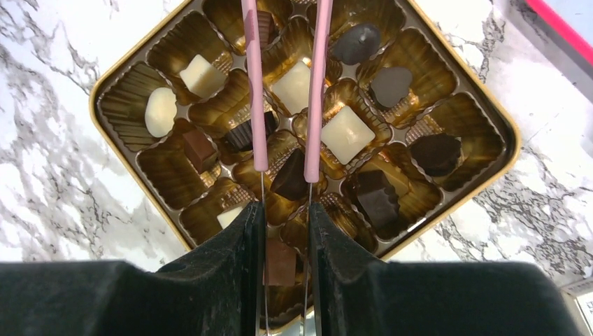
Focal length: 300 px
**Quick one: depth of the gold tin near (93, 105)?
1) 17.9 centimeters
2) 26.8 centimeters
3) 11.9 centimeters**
1

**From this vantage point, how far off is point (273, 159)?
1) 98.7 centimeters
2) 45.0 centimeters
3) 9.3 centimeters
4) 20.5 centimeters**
4

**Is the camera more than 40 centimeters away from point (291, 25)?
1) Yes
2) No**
2

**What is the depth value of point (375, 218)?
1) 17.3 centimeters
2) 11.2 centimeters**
1

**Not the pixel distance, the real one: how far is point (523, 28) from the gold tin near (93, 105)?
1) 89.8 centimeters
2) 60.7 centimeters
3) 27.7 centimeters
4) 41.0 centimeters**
3

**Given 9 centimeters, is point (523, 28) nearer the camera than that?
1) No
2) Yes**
1

